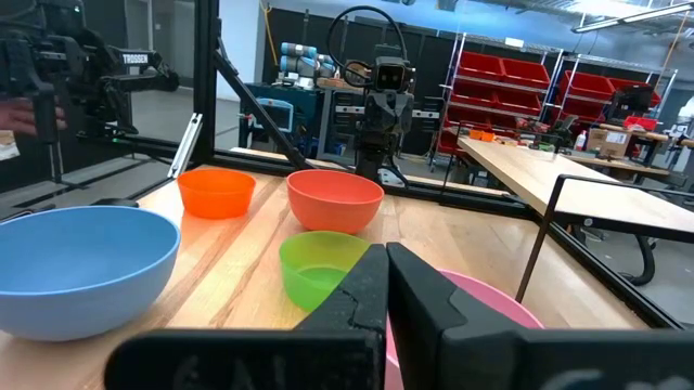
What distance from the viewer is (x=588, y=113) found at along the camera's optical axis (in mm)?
4005

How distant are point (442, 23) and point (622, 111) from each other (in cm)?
211.2

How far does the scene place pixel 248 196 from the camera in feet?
1.756

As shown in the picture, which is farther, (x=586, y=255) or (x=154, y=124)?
(x=154, y=124)

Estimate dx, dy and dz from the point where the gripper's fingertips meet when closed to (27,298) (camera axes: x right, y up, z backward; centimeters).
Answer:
(-21.9, -4.8, -11.7)

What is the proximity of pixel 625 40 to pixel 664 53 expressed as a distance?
42.2 cm

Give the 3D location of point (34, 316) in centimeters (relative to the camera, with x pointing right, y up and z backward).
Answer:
(-21.2, -8.1, -23.5)

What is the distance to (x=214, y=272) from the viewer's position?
0.389 metres

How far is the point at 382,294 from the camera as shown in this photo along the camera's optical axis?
72mm

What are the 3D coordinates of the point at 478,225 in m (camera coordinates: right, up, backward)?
(0.243, -0.054, -0.650)

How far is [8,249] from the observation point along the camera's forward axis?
29.7 centimetres

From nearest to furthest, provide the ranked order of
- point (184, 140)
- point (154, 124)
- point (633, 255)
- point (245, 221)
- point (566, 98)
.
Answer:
point (245, 221) < point (184, 140) < point (633, 255) < point (154, 124) < point (566, 98)

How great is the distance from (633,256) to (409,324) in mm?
3419

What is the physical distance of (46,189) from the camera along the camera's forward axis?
2.357m

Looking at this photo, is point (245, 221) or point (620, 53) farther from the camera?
point (620, 53)

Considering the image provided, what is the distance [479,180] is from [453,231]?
7.688ft

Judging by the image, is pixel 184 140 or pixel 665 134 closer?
pixel 184 140

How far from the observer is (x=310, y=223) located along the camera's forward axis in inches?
19.12

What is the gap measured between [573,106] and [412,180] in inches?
162.66

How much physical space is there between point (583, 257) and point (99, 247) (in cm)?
66.5

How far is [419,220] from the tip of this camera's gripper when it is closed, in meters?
0.537

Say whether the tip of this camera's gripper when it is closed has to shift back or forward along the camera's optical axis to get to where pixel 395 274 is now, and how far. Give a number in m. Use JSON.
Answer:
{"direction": "back", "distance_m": 0.024}

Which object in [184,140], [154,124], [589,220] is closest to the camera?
[589,220]

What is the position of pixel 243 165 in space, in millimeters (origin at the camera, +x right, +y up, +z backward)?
(-221, 67, -744)

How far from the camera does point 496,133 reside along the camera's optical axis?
3.487 m

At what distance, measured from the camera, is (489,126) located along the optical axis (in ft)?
12.351

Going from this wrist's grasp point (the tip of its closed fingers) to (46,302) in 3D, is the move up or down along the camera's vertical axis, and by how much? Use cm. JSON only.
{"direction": "down", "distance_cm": 5.2}
